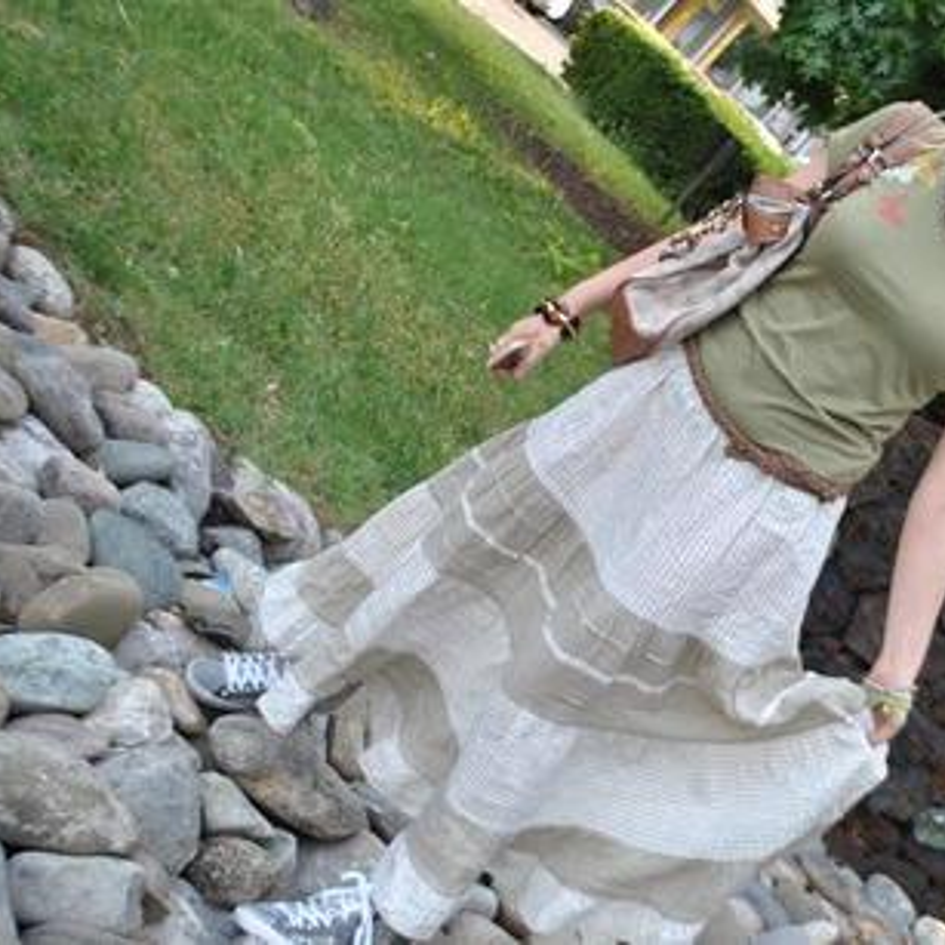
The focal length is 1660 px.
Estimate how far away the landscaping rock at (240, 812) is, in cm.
320.6
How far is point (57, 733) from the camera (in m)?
3.080
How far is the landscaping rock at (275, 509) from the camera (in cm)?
444.1
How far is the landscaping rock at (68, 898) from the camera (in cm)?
272.7
